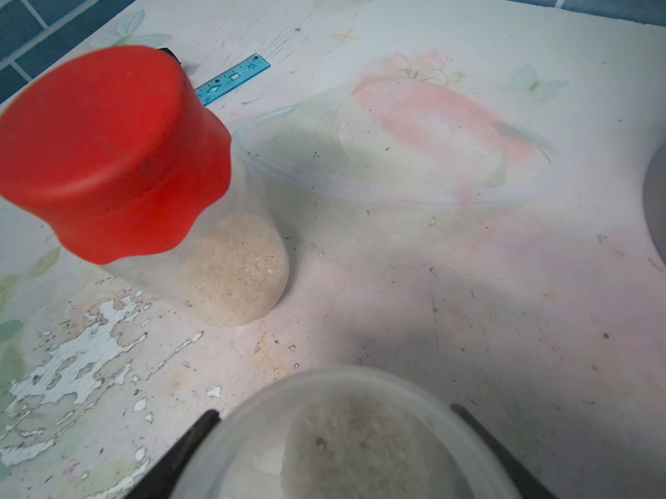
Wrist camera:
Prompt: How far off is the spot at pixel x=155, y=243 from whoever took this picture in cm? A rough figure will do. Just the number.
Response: 9

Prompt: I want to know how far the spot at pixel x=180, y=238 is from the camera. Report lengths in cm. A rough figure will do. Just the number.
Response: 9

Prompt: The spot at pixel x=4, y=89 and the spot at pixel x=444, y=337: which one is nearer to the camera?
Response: spot at pixel x=444, y=337

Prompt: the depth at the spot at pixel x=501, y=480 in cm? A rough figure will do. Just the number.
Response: 6

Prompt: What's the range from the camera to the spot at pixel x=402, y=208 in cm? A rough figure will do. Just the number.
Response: 22

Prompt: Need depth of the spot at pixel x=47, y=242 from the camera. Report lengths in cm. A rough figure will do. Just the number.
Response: 23

